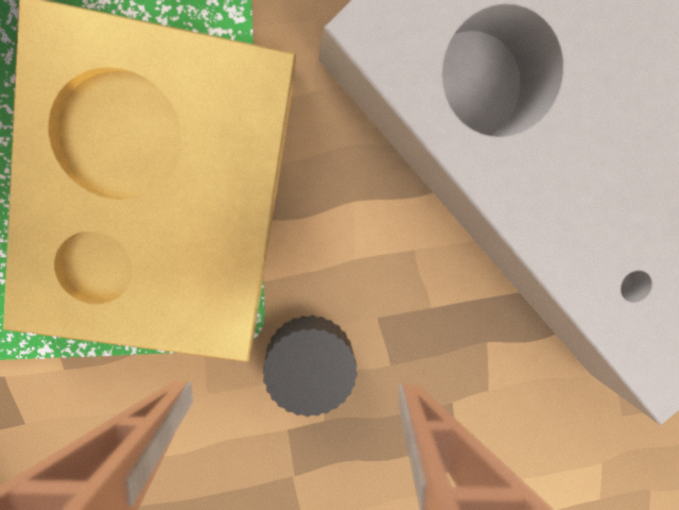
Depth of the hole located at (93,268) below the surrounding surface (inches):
0.2 inches
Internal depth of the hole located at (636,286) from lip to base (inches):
0.3 inches
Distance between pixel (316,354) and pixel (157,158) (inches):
2.9 inches
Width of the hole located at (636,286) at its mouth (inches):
0.4 inches
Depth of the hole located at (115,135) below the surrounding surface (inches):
0.2 inches
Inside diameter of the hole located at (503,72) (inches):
1.2 inches
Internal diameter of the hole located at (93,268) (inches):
0.8 inches
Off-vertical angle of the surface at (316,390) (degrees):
90 deg
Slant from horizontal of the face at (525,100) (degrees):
90 deg
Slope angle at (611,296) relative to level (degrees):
0 deg
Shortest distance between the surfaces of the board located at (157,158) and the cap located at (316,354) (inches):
0.2 inches
